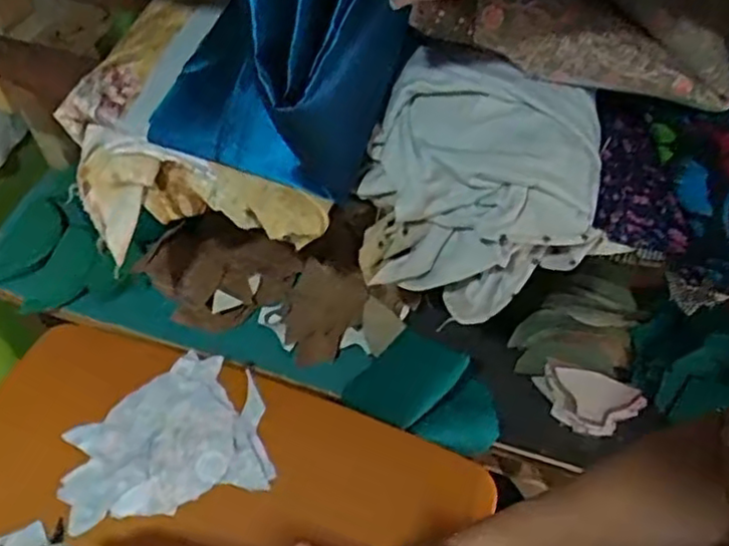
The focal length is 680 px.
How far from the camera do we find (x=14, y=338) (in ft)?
3.168

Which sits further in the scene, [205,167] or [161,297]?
[161,297]

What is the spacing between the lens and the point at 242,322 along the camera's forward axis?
0.798m

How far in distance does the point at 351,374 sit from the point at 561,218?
0.339m

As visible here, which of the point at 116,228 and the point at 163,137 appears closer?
the point at 163,137

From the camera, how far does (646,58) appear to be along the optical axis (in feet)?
1.670

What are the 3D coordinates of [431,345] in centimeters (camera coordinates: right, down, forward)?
(7.4, 8.1, 75.7)

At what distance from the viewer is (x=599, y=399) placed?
2.333 ft

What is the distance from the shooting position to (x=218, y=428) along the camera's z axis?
0.615 meters

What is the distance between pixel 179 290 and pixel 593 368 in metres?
0.485

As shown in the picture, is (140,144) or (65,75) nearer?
(140,144)

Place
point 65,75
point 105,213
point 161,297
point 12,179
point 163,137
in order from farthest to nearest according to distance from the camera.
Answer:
point 12,179
point 161,297
point 65,75
point 105,213
point 163,137

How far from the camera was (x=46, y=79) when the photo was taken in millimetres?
720

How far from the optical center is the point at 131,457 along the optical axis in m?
0.603

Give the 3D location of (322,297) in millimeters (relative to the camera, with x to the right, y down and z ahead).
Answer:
(-49, 29, 803)

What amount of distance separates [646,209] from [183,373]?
17.29 inches

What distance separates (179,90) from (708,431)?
46.9cm

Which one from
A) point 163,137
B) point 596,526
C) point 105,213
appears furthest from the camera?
point 105,213

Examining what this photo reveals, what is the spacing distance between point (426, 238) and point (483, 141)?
9.4cm

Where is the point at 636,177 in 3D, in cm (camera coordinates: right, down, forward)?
(22.0, -7.8, 55.0)

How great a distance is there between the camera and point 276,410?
24.92 inches

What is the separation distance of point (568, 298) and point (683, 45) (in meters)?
0.319

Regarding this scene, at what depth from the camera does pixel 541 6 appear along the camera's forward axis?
0.484 metres
